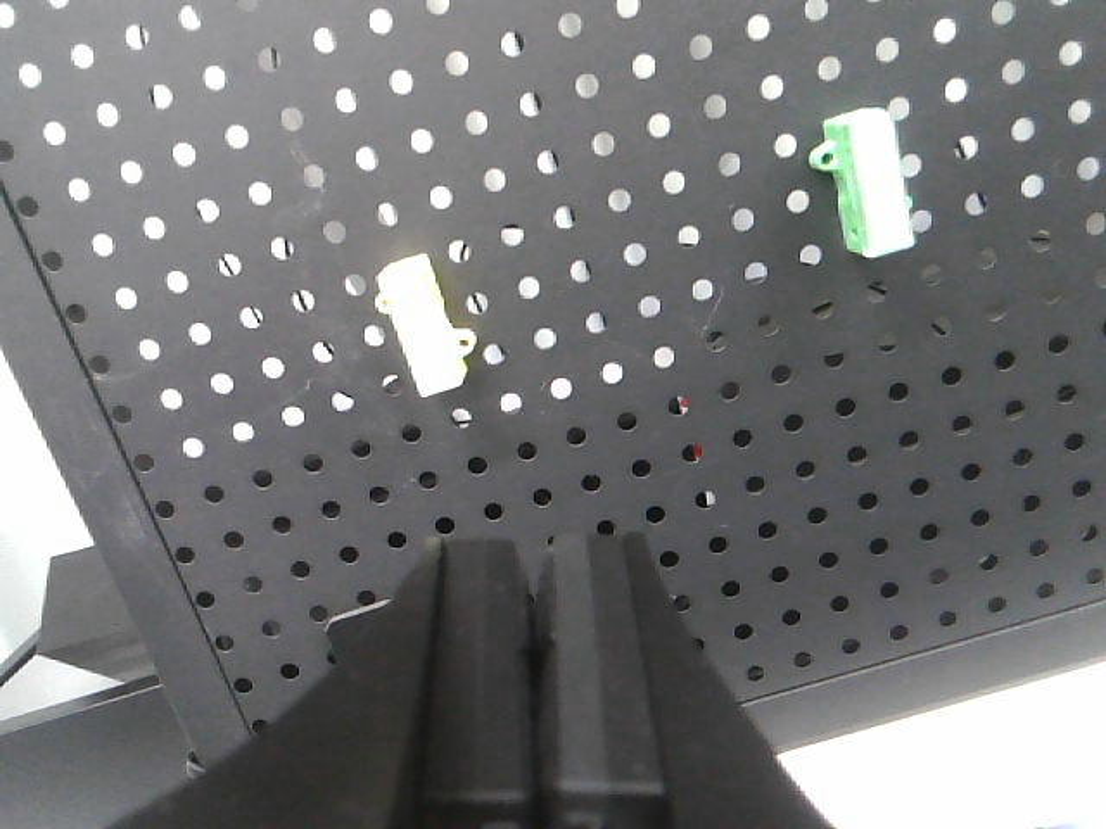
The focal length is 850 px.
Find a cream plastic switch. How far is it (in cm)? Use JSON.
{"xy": [436, 346], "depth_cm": 23.0}
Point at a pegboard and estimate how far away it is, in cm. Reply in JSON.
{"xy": [851, 448], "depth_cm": 26.3}
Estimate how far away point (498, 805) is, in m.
0.071
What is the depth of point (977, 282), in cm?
24.7
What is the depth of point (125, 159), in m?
0.234
